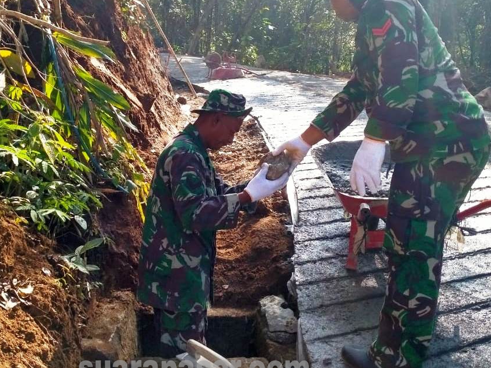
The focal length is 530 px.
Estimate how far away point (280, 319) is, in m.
3.154
